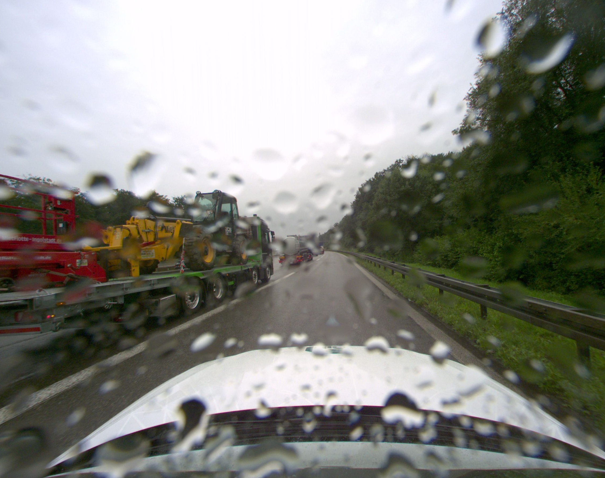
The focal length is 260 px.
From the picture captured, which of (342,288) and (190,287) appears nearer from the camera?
(190,287)

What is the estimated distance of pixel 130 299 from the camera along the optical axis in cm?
477

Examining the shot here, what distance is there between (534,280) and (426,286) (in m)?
5.29

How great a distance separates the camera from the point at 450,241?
16.1 metres

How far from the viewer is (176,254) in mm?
7373

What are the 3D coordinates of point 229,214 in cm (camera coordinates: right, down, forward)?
(-257, -85, 961)

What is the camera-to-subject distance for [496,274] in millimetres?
11408

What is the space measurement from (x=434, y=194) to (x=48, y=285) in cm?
2716

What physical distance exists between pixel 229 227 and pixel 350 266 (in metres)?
13.2

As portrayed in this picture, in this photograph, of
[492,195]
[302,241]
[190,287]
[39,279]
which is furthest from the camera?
[302,241]

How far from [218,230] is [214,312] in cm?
283

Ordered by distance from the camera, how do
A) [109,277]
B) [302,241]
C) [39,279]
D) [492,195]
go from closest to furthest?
[39,279], [109,277], [492,195], [302,241]

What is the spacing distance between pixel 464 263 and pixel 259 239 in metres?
12.0

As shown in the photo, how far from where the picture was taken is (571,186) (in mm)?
7916

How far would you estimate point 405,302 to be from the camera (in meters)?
6.78

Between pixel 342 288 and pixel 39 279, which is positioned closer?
pixel 39 279

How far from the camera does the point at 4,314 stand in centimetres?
340

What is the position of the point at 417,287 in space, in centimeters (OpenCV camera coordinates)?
(398, 165, 858)

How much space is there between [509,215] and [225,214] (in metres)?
12.5

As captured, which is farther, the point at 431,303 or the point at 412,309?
the point at 412,309

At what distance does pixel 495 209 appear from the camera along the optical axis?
12577mm

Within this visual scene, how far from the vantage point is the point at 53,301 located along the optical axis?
3636mm

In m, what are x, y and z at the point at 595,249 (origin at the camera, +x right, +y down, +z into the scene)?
(7.39, 0.26, 5.92)
